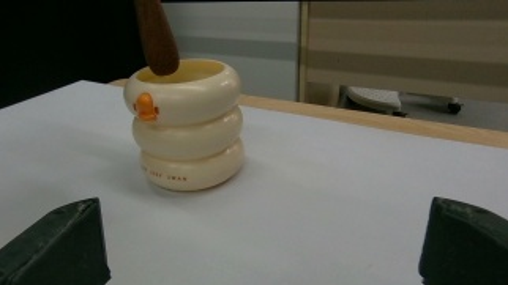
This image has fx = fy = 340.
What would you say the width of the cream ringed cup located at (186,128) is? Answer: Approx. 9.8 centimetres
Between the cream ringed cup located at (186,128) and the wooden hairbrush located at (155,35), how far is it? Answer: Approx. 8.0 centimetres
